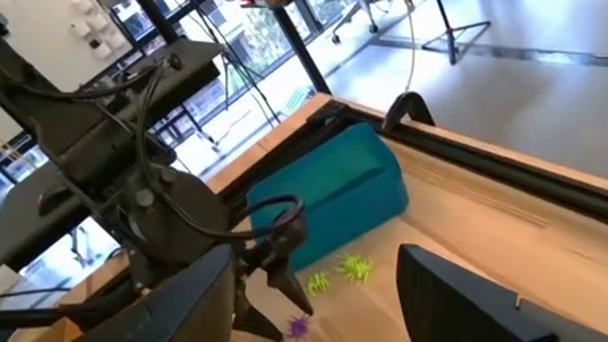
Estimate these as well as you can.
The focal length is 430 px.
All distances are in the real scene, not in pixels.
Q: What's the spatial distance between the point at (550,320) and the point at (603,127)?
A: About 186.3 cm
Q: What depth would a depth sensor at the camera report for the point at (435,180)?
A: About 51.6 cm
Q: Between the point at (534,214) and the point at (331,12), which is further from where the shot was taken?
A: The point at (331,12)
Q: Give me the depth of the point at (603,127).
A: About 160.3 cm
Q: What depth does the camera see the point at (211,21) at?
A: About 333.3 cm
